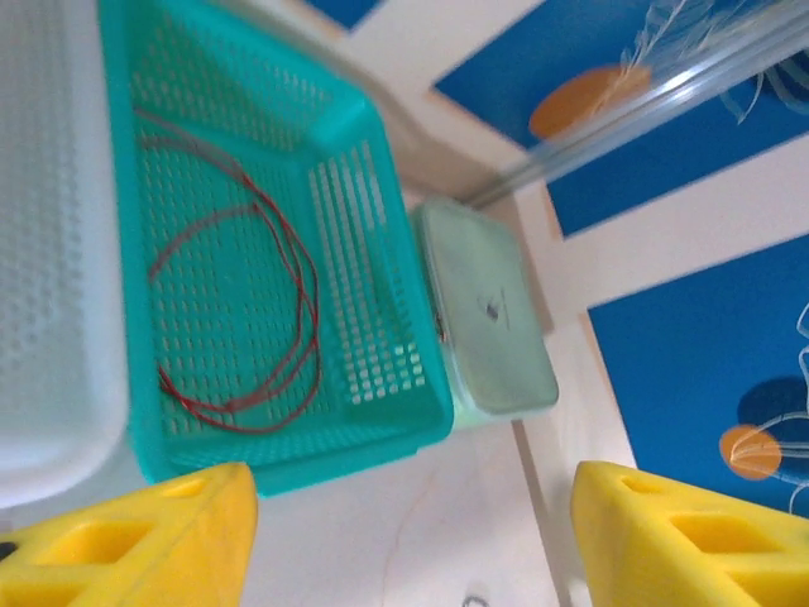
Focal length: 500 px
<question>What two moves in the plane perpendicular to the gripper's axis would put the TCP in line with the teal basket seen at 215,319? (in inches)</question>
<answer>left by 6.2 inches / down by 4.5 inches</answer>
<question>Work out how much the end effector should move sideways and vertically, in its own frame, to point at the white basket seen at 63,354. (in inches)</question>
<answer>left by 6.7 inches / down by 2.2 inches</answer>
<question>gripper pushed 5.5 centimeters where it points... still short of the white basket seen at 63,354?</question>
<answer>yes</answer>
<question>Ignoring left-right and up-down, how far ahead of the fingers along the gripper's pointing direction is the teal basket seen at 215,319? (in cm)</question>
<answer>28.6 centimeters</answer>
